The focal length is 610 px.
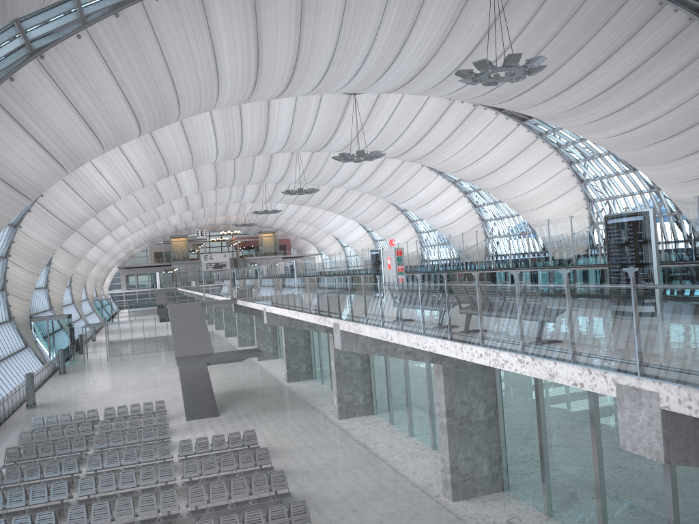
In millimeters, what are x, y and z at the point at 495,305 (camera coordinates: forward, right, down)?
(8168, 1967, 585)

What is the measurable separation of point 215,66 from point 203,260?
35.0 ft

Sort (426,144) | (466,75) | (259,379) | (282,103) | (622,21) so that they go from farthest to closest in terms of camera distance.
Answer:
(426,144) → (282,103) → (259,379) → (622,21) → (466,75)

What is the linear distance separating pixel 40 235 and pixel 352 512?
119 ft

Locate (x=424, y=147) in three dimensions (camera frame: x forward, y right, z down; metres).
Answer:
(53.30, 6.64, -10.13)

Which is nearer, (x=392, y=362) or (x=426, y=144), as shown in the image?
(x=392, y=362)

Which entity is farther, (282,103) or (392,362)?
(282,103)

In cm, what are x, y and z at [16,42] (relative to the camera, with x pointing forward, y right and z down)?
(2153, -1184, -781)

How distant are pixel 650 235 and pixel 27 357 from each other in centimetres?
4372

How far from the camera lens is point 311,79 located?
32.6 metres

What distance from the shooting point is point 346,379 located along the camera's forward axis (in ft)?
83.8

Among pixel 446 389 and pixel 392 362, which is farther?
pixel 392 362

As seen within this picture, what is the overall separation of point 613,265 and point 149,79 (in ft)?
74.0

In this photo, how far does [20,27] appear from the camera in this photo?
67.3 ft

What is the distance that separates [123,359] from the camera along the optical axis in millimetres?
50325

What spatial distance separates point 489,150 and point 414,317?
4521 cm

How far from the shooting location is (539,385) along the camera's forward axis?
14.6 meters

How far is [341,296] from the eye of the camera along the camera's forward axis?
579 inches

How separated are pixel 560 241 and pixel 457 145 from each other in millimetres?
37898

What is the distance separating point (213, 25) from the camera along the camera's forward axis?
2595 centimetres

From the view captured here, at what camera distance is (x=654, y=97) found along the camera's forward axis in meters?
36.4

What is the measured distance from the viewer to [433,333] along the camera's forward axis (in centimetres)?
1001

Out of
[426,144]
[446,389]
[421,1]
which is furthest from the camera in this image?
[426,144]
